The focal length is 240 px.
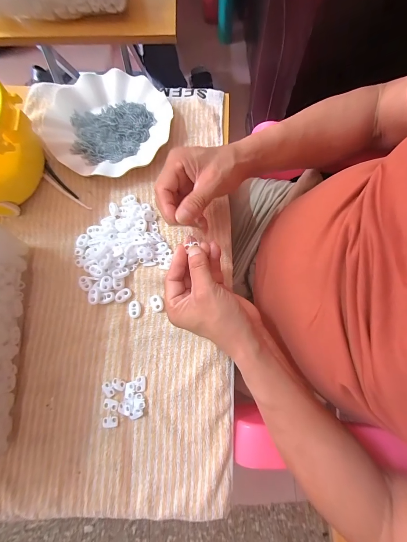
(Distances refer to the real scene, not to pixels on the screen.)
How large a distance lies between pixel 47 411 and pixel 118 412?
89 mm

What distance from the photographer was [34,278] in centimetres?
34.6

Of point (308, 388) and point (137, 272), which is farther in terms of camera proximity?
point (137, 272)

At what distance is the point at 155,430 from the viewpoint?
29.7 centimetres

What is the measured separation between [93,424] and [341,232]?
36.2 cm

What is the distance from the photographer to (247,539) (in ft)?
2.233

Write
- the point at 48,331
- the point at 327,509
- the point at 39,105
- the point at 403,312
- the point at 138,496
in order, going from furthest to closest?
the point at 39,105
the point at 48,331
the point at 138,496
the point at 327,509
the point at 403,312

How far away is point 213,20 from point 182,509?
2.027m

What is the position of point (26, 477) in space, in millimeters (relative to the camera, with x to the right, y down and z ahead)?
(-208, 244, 294)

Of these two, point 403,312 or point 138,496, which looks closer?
point 403,312

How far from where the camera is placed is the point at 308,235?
0.886 feet

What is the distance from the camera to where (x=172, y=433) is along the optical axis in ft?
0.965

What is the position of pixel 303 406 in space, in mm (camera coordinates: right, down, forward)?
(101, 136, 236)

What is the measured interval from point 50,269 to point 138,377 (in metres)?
0.193

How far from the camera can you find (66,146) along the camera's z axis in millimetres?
377

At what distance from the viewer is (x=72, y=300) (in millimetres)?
337

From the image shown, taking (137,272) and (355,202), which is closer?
(355,202)

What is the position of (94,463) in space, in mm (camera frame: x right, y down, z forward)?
(-130, 231, 294)

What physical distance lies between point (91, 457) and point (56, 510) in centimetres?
6.5

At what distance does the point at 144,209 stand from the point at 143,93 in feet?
0.647

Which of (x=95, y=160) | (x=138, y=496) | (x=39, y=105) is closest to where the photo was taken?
(x=138, y=496)

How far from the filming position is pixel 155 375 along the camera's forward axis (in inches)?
12.25

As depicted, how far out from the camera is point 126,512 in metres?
0.279
